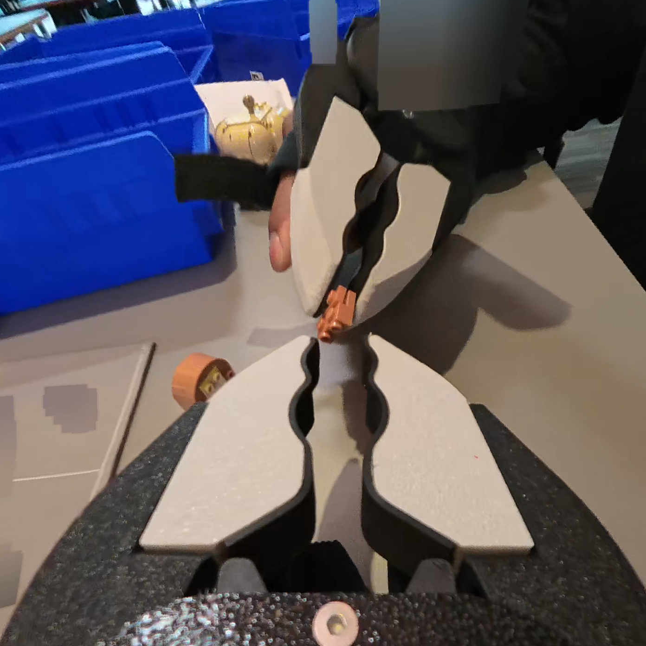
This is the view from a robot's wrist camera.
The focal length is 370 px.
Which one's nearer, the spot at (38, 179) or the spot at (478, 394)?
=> the spot at (478, 394)
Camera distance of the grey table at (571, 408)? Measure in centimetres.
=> around 18.1 centimetres
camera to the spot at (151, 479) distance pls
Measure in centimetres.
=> around 7.2 centimetres
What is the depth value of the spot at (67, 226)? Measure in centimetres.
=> around 27.8 centimetres
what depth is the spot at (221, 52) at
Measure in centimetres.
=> around 80.4 centimetres
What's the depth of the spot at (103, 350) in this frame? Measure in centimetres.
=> around 27.0 centimetres
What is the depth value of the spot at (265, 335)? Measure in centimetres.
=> around 25.6 centimetres
